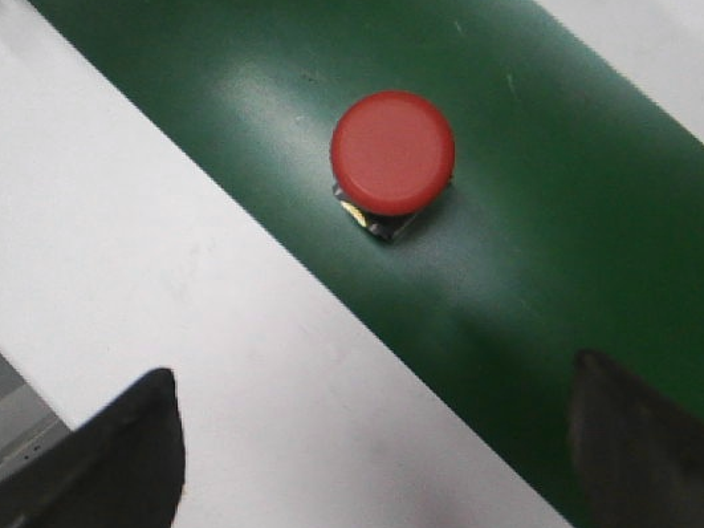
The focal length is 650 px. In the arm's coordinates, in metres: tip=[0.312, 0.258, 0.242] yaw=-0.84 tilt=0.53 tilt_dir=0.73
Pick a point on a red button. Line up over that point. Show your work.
Red button: at (391, 141)
Spot straight below the gripper: (383, 370)
Offset right in the picture ≈ 0.003 m
Offset up in the picture ≈ 0.068 m
Picture right, in the arm's axes = (cos(yaw), sin(yaw)) = (cos(-0.84), sin(-0.84)) = (0.667, -0.745)
Picture up, in the arm's axes = (-sin(yaw), cos(yaw)) = (0.745, 0.667)
Move = offset right · picture right + offset up · picture up = 0.003 · (0.667, -0.745) + 0.068 · (0.745, 0.667) = (0.053, 0.043) m
Goal = tip + move = (0.312, 0.258) + (0.053, 0.043) = (0.365, 0.301) m
Distance to move = √(0.053² + 0.043²) = 0.068 m
Lined up before the move (within 0.02 m)? 0.068 ≥ 0.02, so no
